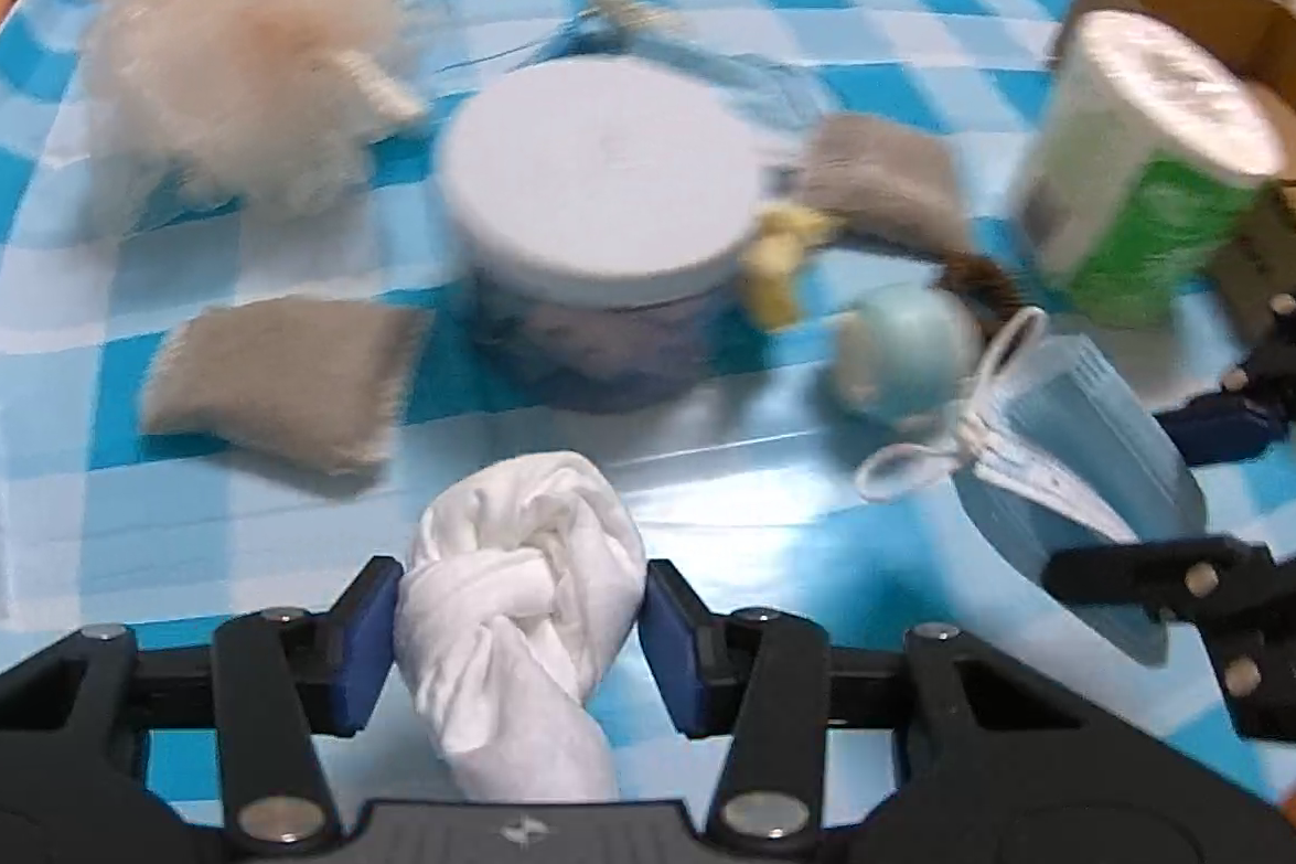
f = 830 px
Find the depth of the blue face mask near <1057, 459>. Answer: roughly 16.3 cm
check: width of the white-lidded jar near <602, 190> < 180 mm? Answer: yes
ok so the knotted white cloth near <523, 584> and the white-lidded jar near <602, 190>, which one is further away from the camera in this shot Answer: the white-lidded jar
